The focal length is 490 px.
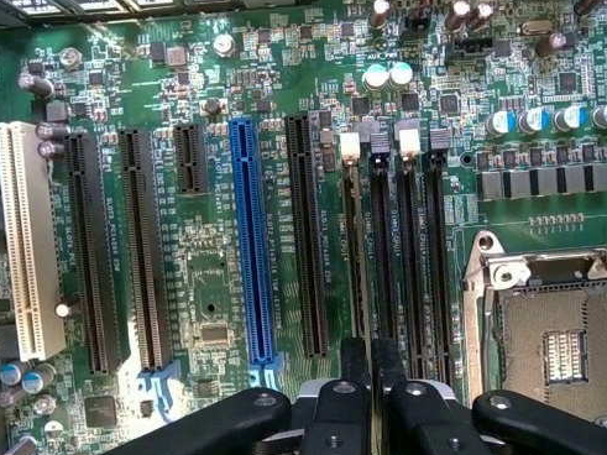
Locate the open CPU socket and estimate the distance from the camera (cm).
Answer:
[566, 341], 18.5 cm

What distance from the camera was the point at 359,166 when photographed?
0.183 m

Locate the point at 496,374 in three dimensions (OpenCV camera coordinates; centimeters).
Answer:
(7.6, 5.7, 18.7)

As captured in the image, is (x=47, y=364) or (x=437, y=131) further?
(x=47, y=364)

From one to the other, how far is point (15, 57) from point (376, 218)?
15.2 cm

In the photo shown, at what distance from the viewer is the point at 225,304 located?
0.634 ft

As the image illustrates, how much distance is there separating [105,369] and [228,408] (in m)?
0.107

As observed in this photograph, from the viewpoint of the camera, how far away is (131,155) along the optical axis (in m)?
0.185

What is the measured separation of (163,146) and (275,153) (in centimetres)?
4.3

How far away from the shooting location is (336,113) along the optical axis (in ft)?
0.609

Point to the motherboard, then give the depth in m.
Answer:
(221, 273), 0.192 m

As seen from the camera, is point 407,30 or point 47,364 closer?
point 407,30

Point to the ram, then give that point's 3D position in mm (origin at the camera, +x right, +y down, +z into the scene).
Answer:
[362, 273], at (23, 18, 185)

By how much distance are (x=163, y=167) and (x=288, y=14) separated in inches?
2.99

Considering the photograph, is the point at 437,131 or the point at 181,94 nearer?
the point at 437,131

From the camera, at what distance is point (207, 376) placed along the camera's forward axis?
0.641 ft

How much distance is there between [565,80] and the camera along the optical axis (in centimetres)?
17.9

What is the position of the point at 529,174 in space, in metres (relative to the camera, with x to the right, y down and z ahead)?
(0.085, -0.020, 0.178)

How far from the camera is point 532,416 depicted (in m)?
0.094

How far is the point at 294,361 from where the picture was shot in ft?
0.633
